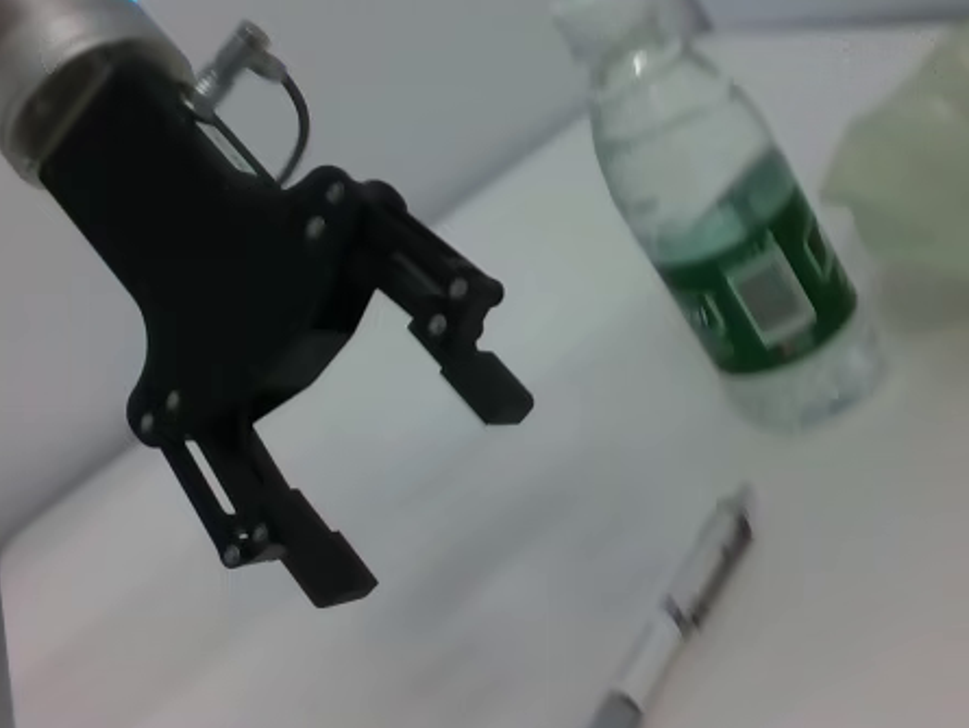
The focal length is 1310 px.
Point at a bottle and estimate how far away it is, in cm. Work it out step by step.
Position in the image: (730, 227)
Opposite edges: (639, 242), (784, 155)
Span in the image = √((784 - 639)² + (242 - 155)²) = 169 px
True span ≈ 5.8 cm
Distance = focal length · true span / span in the image = 1310 · 5.8 / 169 = 45.0 cm
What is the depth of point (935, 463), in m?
0.424
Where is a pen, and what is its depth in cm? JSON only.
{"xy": [667, 654], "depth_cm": 40.4}
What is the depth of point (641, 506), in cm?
49.0
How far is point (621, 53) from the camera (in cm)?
43.3
